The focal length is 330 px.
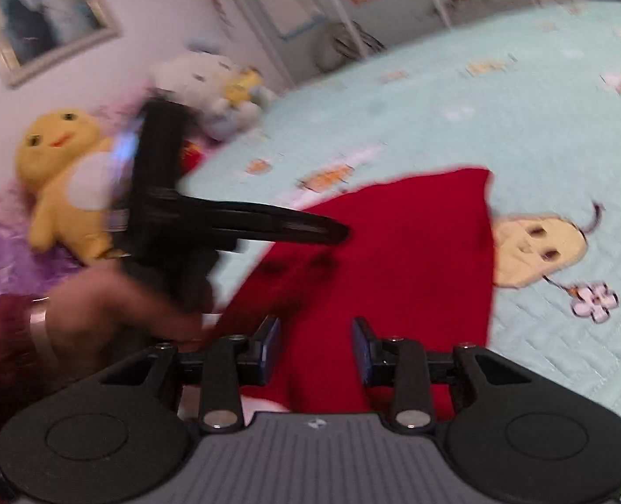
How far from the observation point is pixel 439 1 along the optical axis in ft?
5.394

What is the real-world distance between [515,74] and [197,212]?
1.946 ft

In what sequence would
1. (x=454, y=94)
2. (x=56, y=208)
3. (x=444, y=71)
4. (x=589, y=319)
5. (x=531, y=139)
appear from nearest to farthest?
(x=589, y=319) → (x=531, y=139) → (x=454, y=94) → (x=444, y=71) → (x=56, y=208)

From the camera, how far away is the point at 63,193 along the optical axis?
2.660 ft

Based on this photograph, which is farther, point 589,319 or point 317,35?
point 317,35

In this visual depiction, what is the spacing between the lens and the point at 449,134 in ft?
1.321

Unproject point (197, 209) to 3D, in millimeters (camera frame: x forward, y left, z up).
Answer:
(179, 65, 25)

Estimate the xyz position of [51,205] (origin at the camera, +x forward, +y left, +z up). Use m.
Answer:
(0.799, 0.836, 0.145)

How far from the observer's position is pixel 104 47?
4.110 feet

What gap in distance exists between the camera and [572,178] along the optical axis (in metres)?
0.221

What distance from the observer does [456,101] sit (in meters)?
0.471

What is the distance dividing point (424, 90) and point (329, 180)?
33.4 cm

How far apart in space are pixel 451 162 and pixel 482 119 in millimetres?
119

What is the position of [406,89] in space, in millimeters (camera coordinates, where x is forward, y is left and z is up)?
(667, -222, 377)

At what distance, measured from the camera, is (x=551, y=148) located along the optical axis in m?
0.263

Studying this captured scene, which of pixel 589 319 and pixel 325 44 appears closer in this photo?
pixel 589 319

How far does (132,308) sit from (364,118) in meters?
0.610

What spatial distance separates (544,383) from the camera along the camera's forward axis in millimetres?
61

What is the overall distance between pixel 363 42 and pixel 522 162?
2.376 meters

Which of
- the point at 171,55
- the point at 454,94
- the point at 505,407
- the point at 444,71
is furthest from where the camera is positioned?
the point at 171,55

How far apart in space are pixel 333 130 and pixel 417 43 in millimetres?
880

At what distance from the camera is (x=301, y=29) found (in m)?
2.172

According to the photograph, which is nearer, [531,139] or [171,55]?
[531,139]
